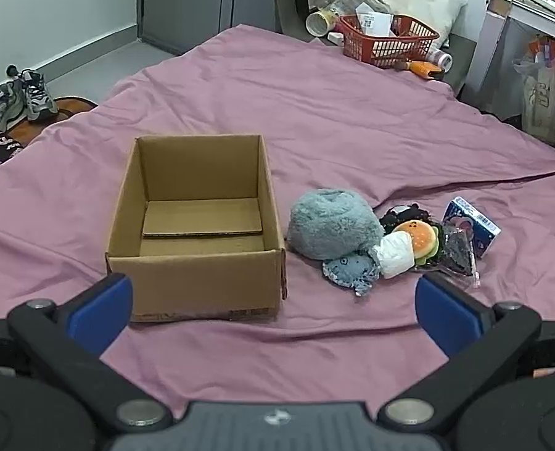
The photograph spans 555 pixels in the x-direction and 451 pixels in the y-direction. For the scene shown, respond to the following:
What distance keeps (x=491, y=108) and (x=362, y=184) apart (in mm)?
888

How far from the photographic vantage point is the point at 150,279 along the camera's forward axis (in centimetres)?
38.9

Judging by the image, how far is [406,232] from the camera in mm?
494

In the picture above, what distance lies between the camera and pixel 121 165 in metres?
0.605

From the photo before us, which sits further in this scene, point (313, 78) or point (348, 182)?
point (313, 78)

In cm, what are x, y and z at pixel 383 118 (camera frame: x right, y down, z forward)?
(18.1, -17.8, 74.7)

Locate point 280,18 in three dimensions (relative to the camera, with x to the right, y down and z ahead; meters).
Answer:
(0.007, -0.488, 1.008)

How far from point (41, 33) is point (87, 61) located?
0.272 m

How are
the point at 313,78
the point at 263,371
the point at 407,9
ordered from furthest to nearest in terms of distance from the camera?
the point at 407,9, the point at 313,78, the point at 263,371

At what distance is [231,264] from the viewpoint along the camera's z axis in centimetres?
38.7

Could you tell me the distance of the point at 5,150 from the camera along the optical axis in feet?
3.441

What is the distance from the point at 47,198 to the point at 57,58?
1278 millimetres

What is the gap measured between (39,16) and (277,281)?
4.957ft

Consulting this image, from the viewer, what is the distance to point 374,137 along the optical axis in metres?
0.702

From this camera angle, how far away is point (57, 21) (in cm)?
145.8

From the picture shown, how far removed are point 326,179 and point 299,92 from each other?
240 millimetres

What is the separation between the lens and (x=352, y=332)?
45.7 centimetres

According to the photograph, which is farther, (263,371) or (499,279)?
(499,279)

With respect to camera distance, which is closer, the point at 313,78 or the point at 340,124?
the point at 340,124

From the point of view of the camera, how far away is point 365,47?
882mm

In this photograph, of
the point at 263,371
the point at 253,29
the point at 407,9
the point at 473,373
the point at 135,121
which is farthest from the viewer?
the point at 407,9

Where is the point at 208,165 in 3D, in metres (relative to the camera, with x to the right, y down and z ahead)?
(-0.083, -0.072, 0.548)

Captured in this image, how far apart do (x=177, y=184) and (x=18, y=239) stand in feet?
0.697
